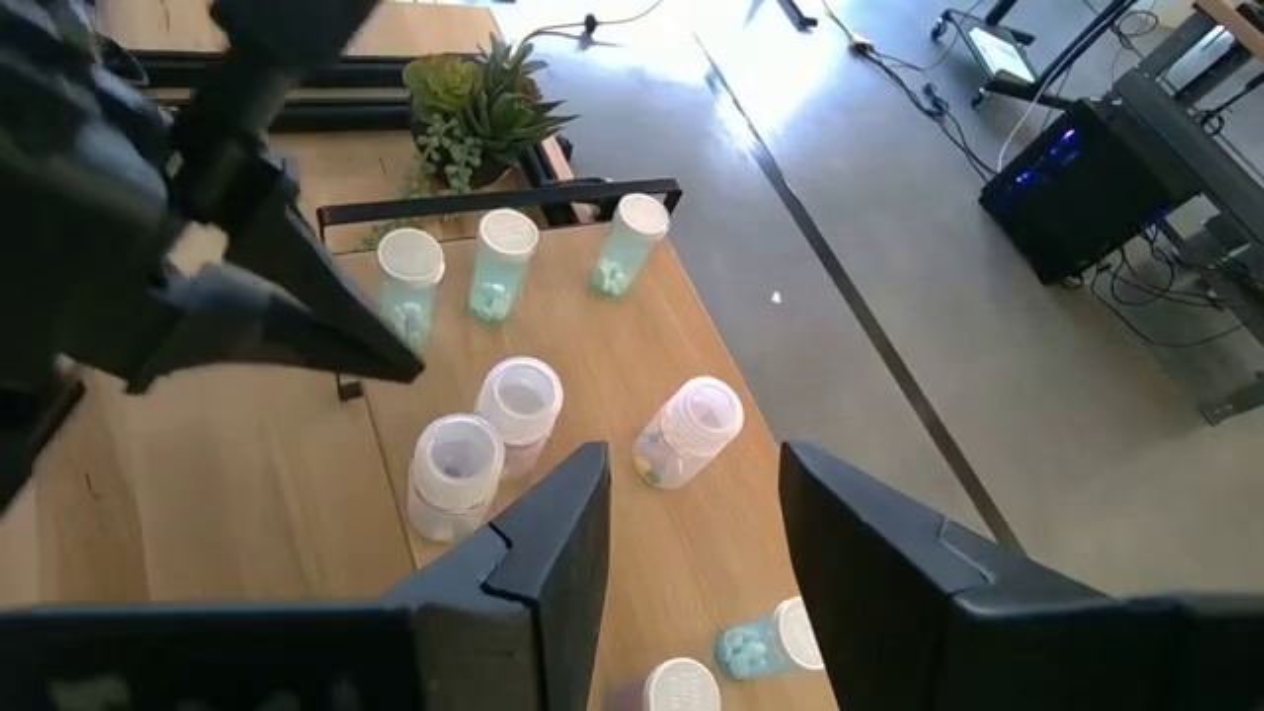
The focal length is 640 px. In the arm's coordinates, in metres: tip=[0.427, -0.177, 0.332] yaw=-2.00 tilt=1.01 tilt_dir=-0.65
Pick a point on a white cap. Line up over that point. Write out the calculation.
White cap: at (678, 682)
Where the gripper would land: (514, 660)
Error right in the picture ≈ 0.046 m
Error up in the picture ≈ -0.014 m
Picture right, in the arm's axes = (cos(yaw), sin(yaw)) = (cos(-2.00), sin(-2.00)) = (-0.416, -0.909)
Picture up, in the arm's axes = (-sin(yaw), cos(yaw)) = (0.909, -0.416)
Move = error right · picture right + error up · picture up = 0.046 · (-0.416, -0.909) + (-0.014) · (0.909, -0.416) = (-0.032, -0.036) m
New position = tip + move = (0.427, -0.177) + (-0.032, -0.036) = (0.395, -0.213) m
Distance to move = √((-0.032)² + (-0.036)²) = 0.048 m
Already lined up (within 0.02 m)? 0.048 ≥ 0.02, so no
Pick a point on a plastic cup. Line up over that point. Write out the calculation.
Plastic cup: at (409, 253)
Where the gripper would land: (514, 660)
Error right in the picture ≈ -0.071 m
Error up in the picture ≈ 0.139 m
Picture right, in the arm's axes = (cos(yaw), sin(yaw)) = (cos(-2.00), sin(-2.00)) = (-0.416, -0.909)
Picture up, in the arm's axes = (-sin(yaw), cos(yaw)) = (0.909, -0.416)
Move = error right · picture right + error up · picture up = -0.071 · (-0.416, -0.909) + 0.139 · (0.909, -0.416) = (0.156, 0.007) m
New position = tip + move = (0.427, -0.177) + (0.156, 0.007) = (0.583, -0.170) m
Distance to move = √(0.156² + 0.007²) = 0.156 m
Already lined up (within 0.02 m)? 0.156 ≥ 0.02, so no
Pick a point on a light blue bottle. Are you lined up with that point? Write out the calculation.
Light blue bottle: at (506, 228)
Where the gripper would land: (514, 660)
Error right in the picture ≈ -0.035 m
Error up in the picture ≈ 0.167 m
Picture right, in the arm's axes = (cos(yaw), sin(yaw)) = (cos(-2.00), sin(-2.00)) = (-0.416, -0.909)
Picture up, in the arm's axes = (-sin(yaw), cos(yaw)) = (0.909, -0.416)
Move = error right · picture right + error up · picture up = -0.035 · (-0.416, -0.909) + 0.167 · (0.909, -0.416) = (0.166, -0.038) m
New position = tip + move = (0.427, -0.177) + (0.166, -0.038) = (0.593, -0.215) m
Distance to move = √(0.166² + (-0.038)²) = 0.170 m
Lined up (within 0.02 m)? 0.170 ≥ 0.02, so no
